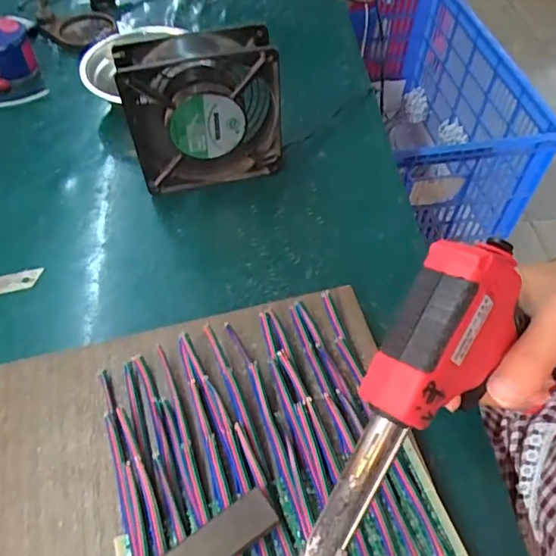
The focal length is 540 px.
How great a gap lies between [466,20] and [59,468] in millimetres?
1297

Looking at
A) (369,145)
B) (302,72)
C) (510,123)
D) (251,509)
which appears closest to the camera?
(251,509)

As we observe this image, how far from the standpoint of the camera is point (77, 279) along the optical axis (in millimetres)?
417

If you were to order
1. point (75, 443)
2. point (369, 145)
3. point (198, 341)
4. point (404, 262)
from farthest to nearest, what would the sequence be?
point (369, 145)
point (404, 262)
point (198, 341)
point (75, 443)

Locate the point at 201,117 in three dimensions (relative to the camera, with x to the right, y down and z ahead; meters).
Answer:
(-0.059, -0.125, 0.416)

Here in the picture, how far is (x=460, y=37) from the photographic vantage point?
127.0 centimetres

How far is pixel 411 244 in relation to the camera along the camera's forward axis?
1.420ft

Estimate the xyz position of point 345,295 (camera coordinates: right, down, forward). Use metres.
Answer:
(0.045, 0.012, 0.359)

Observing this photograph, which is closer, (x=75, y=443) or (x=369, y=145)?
(x=75, y=443)

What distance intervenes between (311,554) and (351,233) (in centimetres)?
26.7

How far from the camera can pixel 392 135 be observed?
142.2 cm

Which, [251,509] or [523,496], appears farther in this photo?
[523,496]

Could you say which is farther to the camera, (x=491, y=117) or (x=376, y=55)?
(x=376, y=55)

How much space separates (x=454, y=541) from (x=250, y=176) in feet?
1.064

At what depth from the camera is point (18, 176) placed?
0.480 metres

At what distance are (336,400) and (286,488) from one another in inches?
2.16

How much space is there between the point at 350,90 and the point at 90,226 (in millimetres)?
287

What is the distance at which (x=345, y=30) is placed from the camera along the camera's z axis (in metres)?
0.634

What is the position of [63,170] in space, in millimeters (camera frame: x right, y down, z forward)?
(-197, -98, 490)

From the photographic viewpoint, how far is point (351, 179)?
47.4 cm

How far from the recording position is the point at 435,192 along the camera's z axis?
1.033m

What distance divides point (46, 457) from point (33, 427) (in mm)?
21

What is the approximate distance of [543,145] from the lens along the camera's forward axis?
3.247 ft
